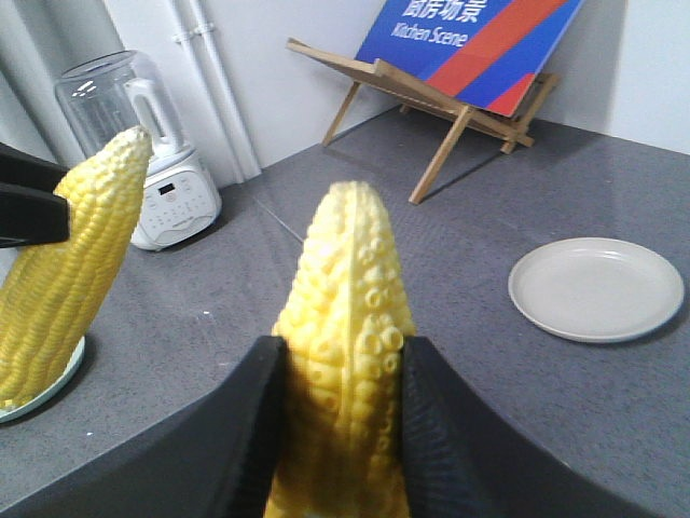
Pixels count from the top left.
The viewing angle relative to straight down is 56°.
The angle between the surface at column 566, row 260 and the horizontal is 22°.
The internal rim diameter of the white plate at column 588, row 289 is 18 centimeters.
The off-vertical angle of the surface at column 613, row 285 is 87°.
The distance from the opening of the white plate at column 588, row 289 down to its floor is 2 centimeters.
